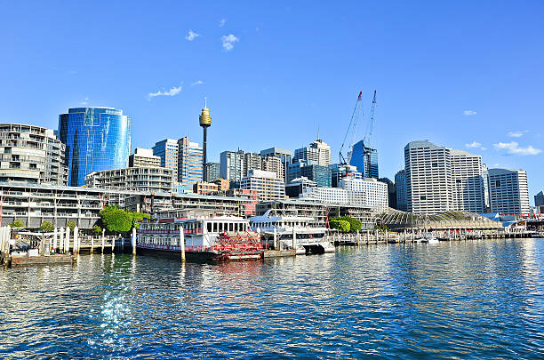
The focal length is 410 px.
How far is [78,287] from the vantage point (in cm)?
4503

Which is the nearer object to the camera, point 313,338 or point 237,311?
point 313,338

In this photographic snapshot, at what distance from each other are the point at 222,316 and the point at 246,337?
233 inches

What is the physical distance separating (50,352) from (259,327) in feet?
42.7

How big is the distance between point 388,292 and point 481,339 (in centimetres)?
1614

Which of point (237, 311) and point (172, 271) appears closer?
point (237, 311)

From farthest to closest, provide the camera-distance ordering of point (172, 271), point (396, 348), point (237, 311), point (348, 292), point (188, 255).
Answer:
point (188, 255) > point (172, 271) > point (348, 292) > point (237, 311) > point (396, 348)

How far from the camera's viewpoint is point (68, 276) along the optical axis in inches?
2085

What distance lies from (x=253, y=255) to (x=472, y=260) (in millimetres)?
41205

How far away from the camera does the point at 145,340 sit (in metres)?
26.3

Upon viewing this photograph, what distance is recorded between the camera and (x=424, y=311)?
33.2 metres

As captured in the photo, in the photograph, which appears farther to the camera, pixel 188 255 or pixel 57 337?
pixel 188 255

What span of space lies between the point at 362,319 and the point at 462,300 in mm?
11967

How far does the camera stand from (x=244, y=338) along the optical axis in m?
26.5

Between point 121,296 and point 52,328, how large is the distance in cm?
1164

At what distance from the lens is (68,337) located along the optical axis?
88.2ft

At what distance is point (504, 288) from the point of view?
4350 cm

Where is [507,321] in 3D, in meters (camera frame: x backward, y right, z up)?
(-30.11, 17.21, -10.35)

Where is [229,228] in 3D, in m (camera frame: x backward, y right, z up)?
(-77.50, -7.96, -9.21)

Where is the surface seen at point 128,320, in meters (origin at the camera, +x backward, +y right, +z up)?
(-31.20, -10.89, -10.66)

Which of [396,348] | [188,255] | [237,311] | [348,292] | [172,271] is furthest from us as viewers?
[188,255]

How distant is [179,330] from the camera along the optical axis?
1118 inches

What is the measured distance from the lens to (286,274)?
180ft
